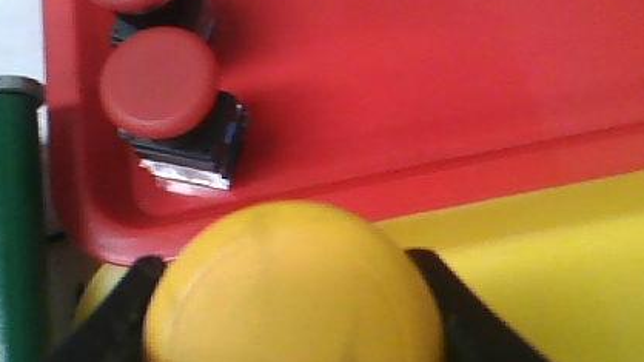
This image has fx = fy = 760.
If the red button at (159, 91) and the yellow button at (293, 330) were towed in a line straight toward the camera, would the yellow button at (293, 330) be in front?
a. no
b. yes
b

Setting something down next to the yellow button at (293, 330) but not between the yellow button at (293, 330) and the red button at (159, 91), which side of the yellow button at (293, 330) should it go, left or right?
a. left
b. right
b

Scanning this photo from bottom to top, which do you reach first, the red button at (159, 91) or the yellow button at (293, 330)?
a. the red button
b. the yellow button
b

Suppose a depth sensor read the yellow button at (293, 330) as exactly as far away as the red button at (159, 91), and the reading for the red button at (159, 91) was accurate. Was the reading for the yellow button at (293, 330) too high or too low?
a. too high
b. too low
a

